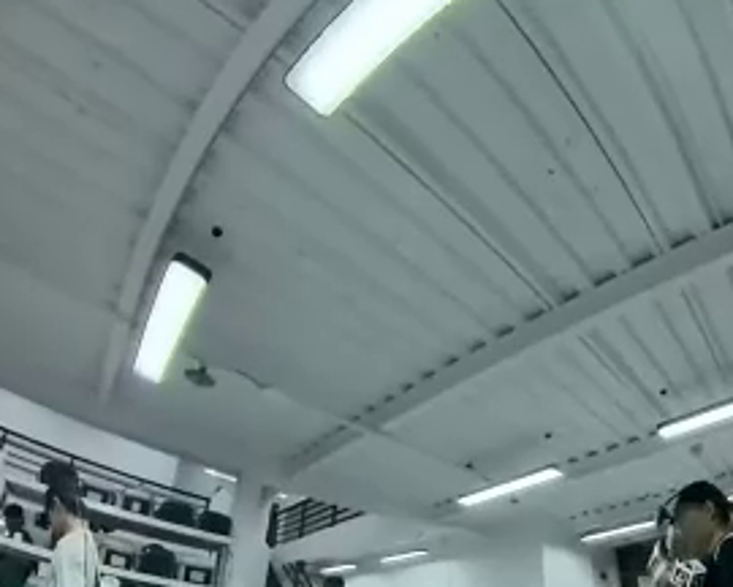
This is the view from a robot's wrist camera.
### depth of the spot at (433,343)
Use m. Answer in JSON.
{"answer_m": 2.66}

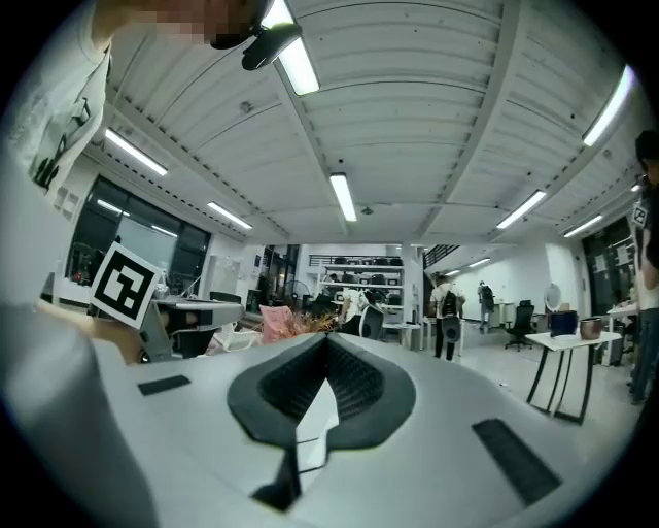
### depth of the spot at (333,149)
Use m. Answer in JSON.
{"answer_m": 1.70}

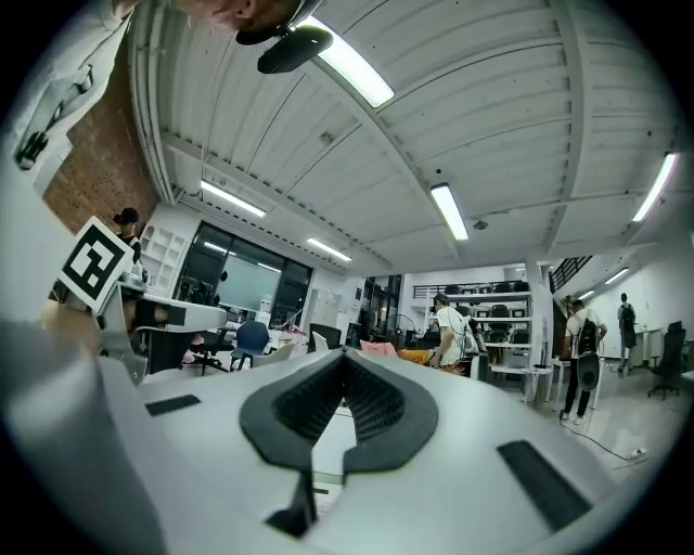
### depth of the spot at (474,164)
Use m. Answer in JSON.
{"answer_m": 1.32}

